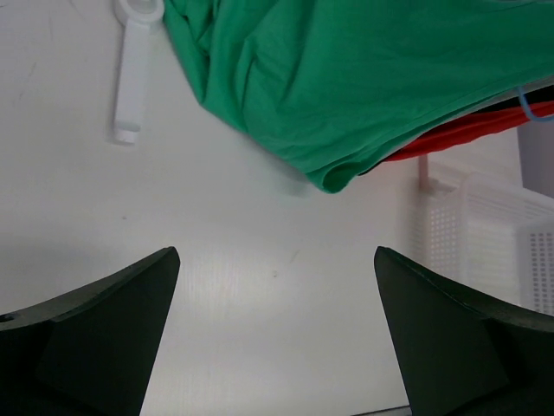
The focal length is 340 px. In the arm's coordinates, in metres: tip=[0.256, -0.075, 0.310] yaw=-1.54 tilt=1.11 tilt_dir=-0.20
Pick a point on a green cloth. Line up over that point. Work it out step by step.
Green cloth: pixel (331, 82)
Where the gripper would land: (176, 265)
Error right in the picture ≈ 0.155 m
Error up in the picture ≈ 0.219 m
Picture right, in the arm's axes = (cos(yaw), sin(yaw)) = (cos(-1.54), sin(-1.54)) = (0.031, -1.000)
Picture up, in the arm's axes = (-sin(yaw), cos(yaw)) = (1.000, 0.031)
Move = error right * picture right + error up * picture up = 0.155 * (0.031, -1.000) + 0.219 * (1.000, 0.031) = (0.224, -0.148) m
Goal = tip + move = (0.256, -0.075) + (0.224, -0.148) = (0.480, -0.223) m
Length of the move = sqrt(0.224^2 + (-0.148)^2) = 0.268 m
Lined up before the move (within 0.02 m)? 0.268 >= 0.02, so no
